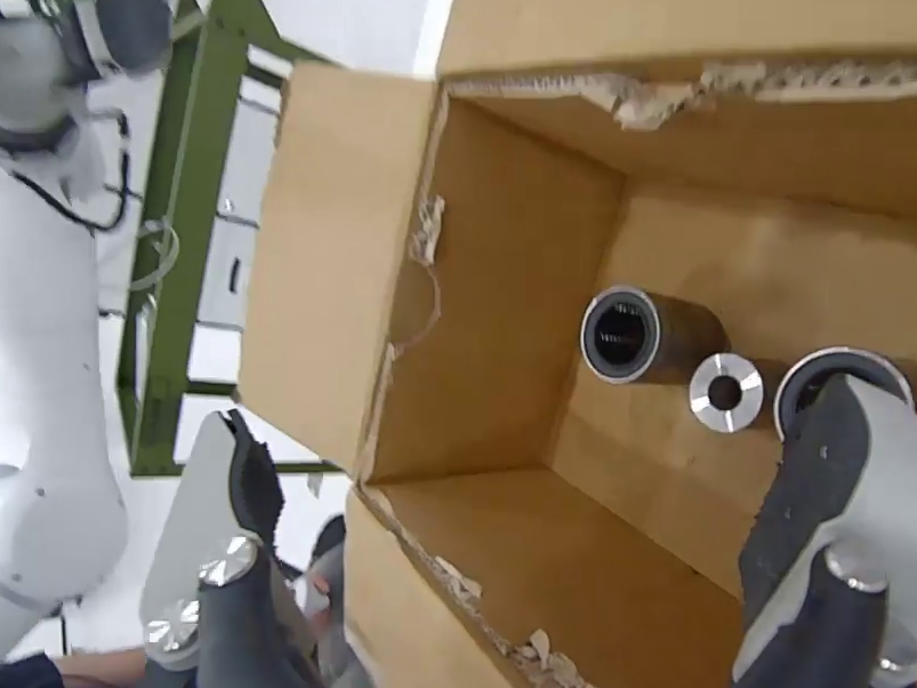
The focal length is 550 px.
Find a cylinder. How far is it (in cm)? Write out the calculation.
Position in the image: (634, 318)
Edges: (654, 294), (654, 382)
Size in the image = 382 - 294 = 88 px
True size ≈ 4.5 cm
Distance = focal length · true size / size in the image = 550 · 4.5 / 88 = 28.1 cm
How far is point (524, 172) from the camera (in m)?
0.315
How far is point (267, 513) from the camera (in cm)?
10.4
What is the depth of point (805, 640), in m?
0.067
